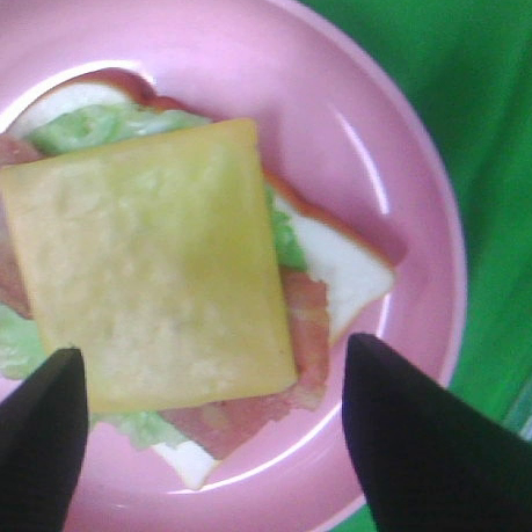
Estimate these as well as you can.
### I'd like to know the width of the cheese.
0.082 m.

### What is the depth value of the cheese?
0.188 m.

